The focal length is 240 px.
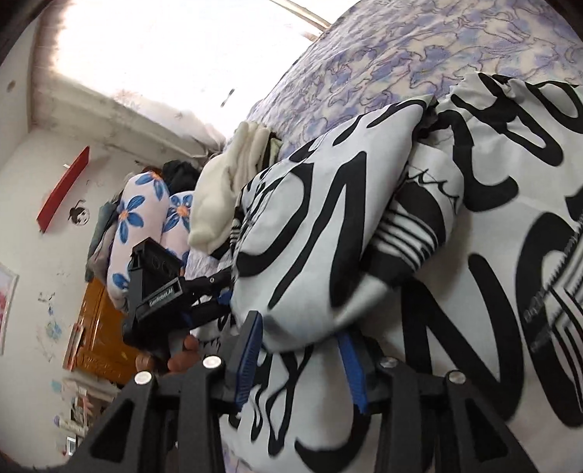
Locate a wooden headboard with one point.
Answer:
(97,337)

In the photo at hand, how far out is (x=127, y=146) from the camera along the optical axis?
133.3 cm

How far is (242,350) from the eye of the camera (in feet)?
0.275

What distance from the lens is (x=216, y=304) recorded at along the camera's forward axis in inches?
9.73

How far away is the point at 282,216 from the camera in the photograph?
0.496 feet

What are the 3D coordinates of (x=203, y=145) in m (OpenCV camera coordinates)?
(-0.581, -0.611, 1.418)

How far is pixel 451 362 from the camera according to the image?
0.087 metres

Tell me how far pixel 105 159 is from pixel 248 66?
1331mm

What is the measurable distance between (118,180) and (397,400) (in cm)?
201.8

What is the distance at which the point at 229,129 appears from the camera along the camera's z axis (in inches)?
56.55

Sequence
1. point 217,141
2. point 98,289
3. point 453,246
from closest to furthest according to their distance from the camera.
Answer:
point 453,246 → point 98,289 → point 217,141

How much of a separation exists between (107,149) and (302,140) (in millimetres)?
1807

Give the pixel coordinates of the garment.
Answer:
[531,229]

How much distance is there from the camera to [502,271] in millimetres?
86

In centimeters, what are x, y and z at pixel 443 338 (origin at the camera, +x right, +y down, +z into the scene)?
(8.0, 5.3, 9.8)

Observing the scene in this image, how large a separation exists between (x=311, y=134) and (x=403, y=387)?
1.389ft

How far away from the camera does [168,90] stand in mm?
1131

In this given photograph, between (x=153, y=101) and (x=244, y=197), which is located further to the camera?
(x=153, y=101)

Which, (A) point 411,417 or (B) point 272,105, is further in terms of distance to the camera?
(B) point 272,105
